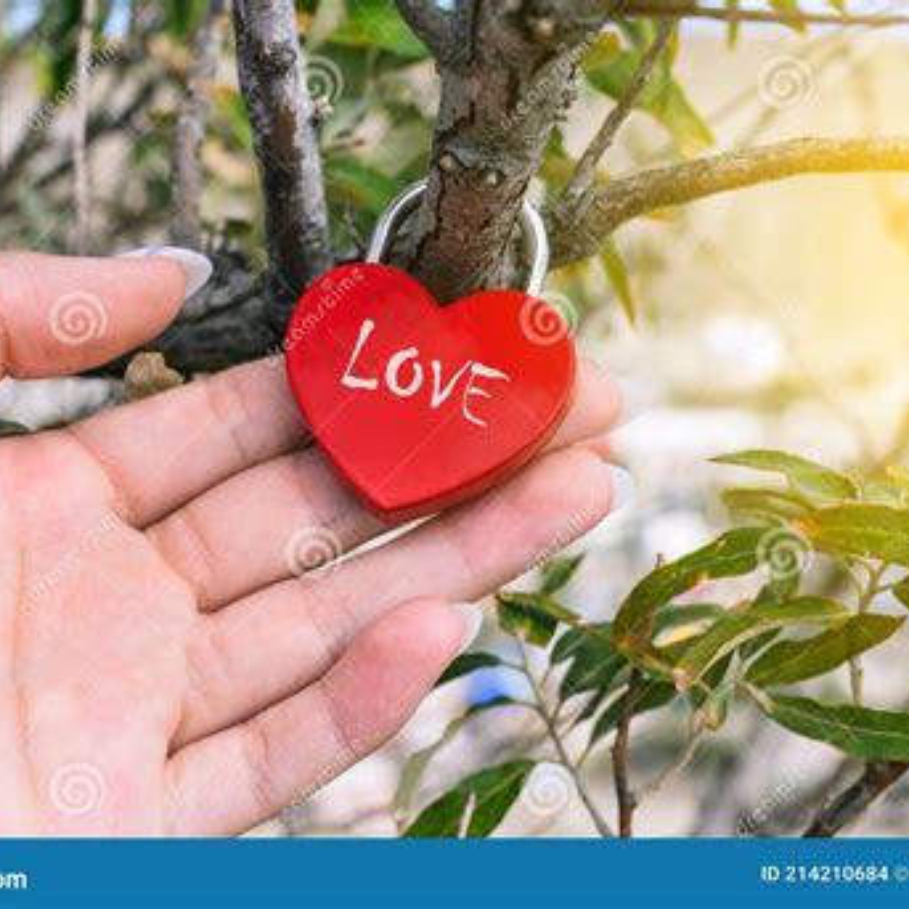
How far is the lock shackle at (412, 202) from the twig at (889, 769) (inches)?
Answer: 5.3
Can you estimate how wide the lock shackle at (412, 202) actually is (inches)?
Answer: 1.1
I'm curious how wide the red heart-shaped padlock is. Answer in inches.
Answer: 2.0
